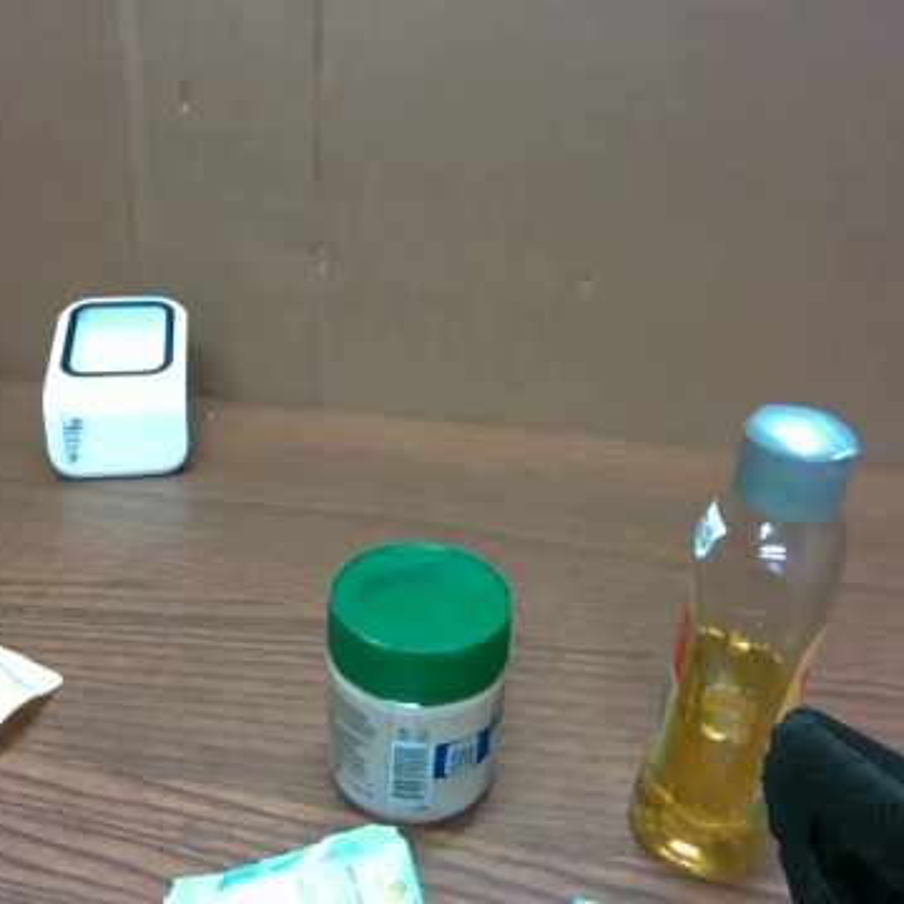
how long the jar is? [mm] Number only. 99
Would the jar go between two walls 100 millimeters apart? Yep
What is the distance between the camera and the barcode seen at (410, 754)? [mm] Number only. 280
